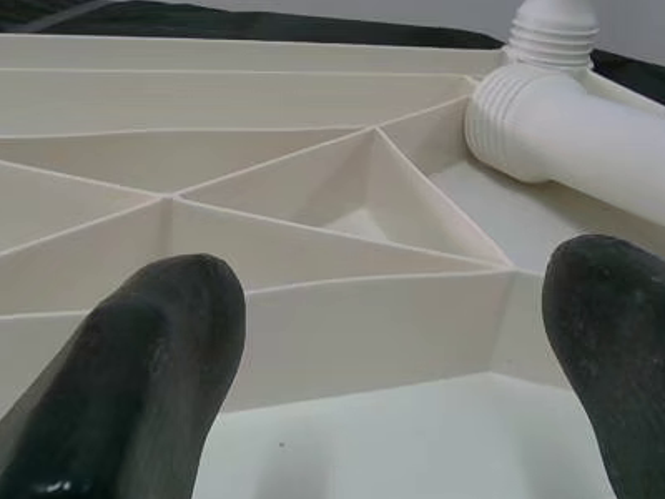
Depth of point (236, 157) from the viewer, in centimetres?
Somewhere near 25.4 centimetres.
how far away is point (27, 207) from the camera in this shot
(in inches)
Maybe 8.0 inches.
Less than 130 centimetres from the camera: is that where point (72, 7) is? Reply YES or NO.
YES
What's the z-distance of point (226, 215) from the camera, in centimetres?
Roughly 18.6 centimetres from the viewpoint.
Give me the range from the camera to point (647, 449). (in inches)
Its depth is about 3.0 inches.
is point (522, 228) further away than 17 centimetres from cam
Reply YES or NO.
YES
